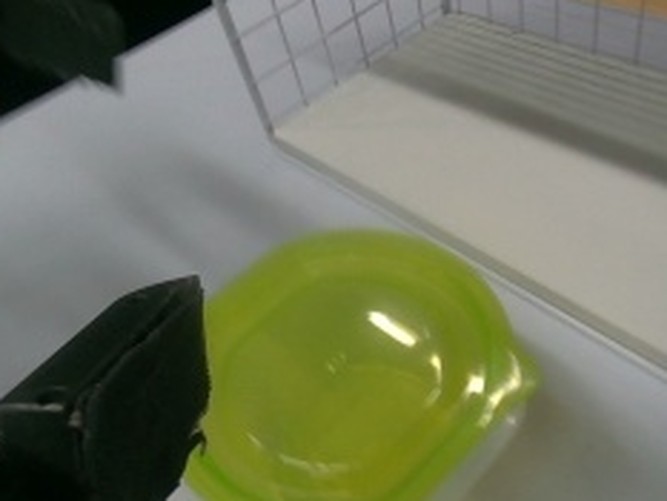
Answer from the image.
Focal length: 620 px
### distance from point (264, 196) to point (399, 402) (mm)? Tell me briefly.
200 mm or so.

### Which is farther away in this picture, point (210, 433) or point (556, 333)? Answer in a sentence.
Point (556, 333) is further away.

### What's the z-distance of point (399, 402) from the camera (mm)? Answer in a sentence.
The depth is 172 mm.

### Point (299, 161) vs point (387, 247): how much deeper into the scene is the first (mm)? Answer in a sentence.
The gap is 154 mm.

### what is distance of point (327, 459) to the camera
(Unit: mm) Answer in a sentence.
That's 165 mm.

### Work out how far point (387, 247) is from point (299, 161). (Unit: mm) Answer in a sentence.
It's about 166 mm.

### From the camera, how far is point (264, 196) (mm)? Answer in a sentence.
That's 350 mm.

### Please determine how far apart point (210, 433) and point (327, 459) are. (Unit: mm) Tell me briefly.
~37 mm

